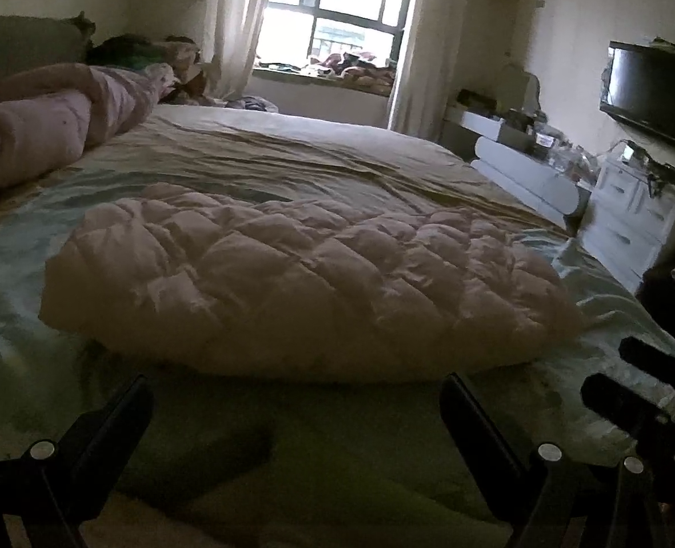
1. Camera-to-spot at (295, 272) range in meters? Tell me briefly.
Approximately 0.286 m.
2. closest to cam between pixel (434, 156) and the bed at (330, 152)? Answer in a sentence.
The bed at (330, 152) sits closer.
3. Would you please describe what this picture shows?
A pale pink quilted bundle lies on a bed in a cluttered bedroom, with black gripper fingers visible along the bottom and right of the view.
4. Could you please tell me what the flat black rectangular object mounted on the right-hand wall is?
A television
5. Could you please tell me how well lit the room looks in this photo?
The room is rather dim, with bright daylight coming in through the window.
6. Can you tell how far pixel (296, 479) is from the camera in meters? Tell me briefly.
Roughly 0.226 m.
